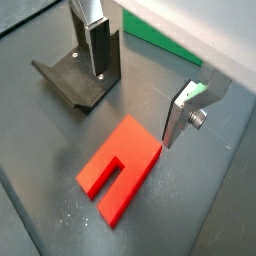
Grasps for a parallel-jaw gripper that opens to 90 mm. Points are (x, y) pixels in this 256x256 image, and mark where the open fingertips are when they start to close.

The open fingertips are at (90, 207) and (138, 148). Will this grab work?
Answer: No

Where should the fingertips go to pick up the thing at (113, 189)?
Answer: [[100, 145], [145, 195]]

